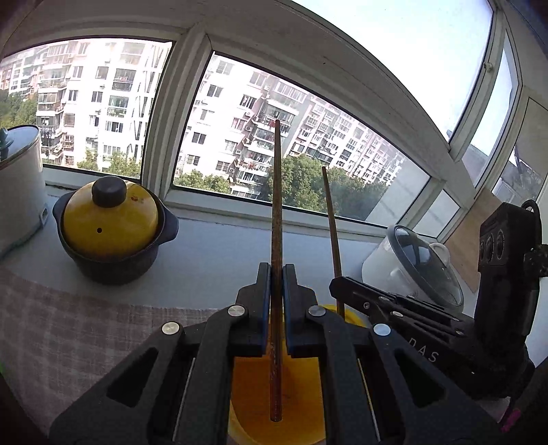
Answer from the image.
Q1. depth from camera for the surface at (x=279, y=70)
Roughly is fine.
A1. ~30 cm

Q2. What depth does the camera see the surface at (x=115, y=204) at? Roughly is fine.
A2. ~20 cm

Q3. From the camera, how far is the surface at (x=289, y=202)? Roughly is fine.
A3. ~55 cm

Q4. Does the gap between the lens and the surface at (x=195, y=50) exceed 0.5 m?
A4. no

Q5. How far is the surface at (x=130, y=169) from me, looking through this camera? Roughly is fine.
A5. ~35 cm

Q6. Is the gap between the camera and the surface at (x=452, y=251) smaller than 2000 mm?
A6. yes

